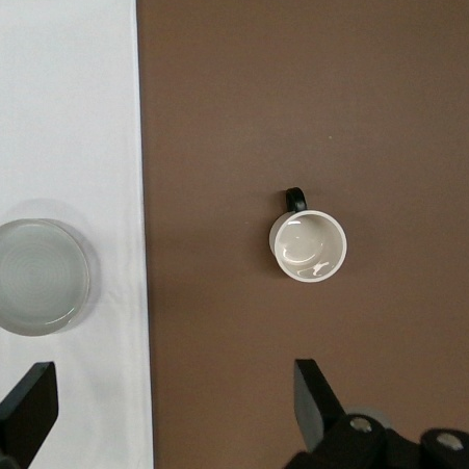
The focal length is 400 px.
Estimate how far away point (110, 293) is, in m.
0.625
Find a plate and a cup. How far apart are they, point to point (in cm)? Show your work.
Plate: pixel (29, 274), depth ≈ 62.4 cm
Cup: pixel (307, 239), depth ≈ 60.0 cm
Gap across the image ≈ 42.9 cm
Depth gap = 62.4 - 60.0 = 2.4 cm
Distance = sqrt(gap across the image^2 + depth gap^2) = sqrt(42.9^2 + 2.4^2) = 43.0 cm
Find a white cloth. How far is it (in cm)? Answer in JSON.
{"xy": [16, 83], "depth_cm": 60.6}
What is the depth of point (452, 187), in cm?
59.3
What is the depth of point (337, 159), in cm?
59.8
